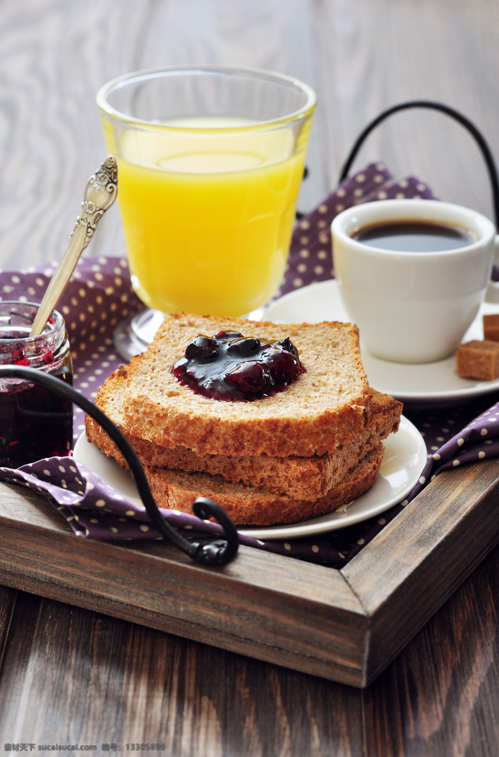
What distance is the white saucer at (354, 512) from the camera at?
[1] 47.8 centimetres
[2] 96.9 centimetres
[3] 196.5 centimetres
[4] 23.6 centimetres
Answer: [1]
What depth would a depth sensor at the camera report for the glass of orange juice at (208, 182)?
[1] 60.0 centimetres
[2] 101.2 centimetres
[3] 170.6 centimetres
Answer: [1]
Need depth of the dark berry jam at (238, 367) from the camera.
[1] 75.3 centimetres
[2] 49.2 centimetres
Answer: [2]
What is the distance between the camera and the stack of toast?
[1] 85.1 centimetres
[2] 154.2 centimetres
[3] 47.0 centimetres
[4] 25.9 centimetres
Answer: [3]
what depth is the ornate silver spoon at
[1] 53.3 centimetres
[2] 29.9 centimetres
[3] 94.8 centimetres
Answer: [1]
